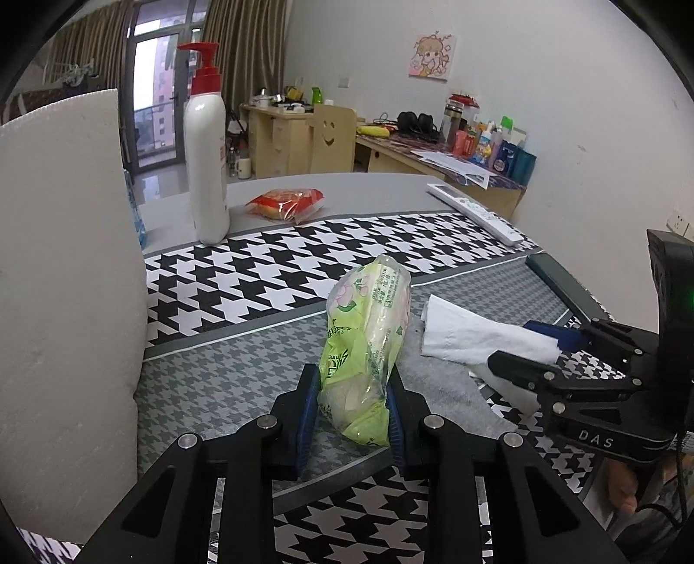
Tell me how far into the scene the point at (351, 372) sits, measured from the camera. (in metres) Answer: 0.106 metres
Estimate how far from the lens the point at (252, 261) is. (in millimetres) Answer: 223 millimetres
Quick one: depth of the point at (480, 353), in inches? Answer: 6.3 inches
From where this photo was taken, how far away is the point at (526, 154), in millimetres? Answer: 760 millimetres
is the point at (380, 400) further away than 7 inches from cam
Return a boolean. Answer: false
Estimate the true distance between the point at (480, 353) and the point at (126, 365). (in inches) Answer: 8.6 inches
